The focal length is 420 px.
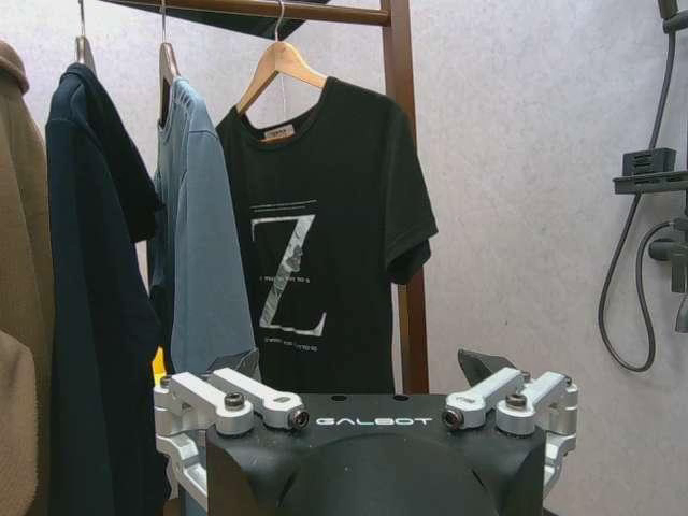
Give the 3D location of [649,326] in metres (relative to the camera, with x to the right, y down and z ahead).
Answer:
(0.763, 0.160, 1.021)

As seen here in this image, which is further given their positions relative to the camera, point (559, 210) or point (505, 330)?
point (505, 330)

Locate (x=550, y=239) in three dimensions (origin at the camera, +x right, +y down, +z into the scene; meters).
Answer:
(0.642, -0.067, 1.267)

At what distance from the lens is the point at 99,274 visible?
0.377 meters

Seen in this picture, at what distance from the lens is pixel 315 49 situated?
220.6 cm

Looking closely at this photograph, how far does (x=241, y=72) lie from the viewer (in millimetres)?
2403

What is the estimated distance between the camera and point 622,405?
1.142 metres

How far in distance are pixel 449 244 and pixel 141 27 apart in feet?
6.213

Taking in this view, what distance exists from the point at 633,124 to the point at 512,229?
436 mm

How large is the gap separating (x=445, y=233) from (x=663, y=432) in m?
0.858

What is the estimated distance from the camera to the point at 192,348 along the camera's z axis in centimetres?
40.9

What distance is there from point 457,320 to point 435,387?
0.305 m

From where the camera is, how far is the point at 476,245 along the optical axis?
4.888 feet

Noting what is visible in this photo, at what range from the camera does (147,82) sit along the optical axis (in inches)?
83.95

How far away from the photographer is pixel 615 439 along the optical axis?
1166 mm

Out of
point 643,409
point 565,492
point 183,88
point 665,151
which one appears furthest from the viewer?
point 565,492

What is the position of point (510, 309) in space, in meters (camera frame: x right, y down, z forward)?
(0.573, 0.160, 1.402)

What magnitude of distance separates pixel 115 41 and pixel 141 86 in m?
0.232

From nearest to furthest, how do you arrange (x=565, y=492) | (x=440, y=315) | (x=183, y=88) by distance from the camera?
(x=183, y=88)
(x=565, y=492)
(x=440, y=315)

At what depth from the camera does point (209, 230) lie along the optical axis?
1.411 feet

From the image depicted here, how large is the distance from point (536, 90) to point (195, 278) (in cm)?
124.9

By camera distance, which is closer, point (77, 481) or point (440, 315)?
point (77, 481)
